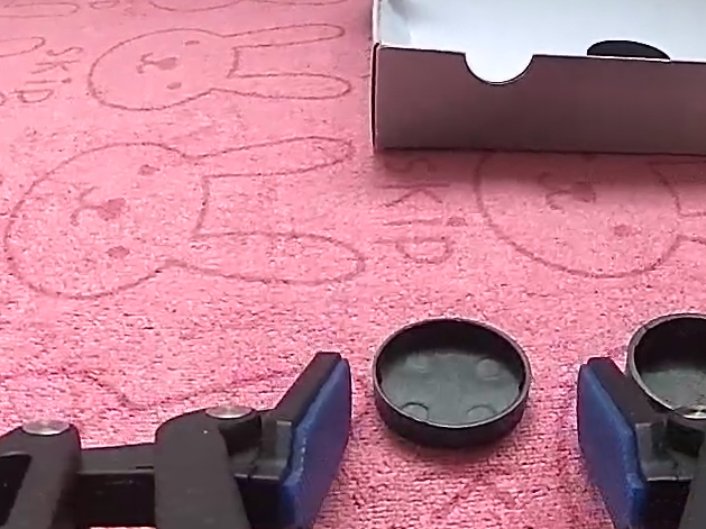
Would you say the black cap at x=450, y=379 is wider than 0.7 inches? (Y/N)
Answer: Y
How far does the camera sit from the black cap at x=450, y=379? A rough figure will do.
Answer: 18 centimeters
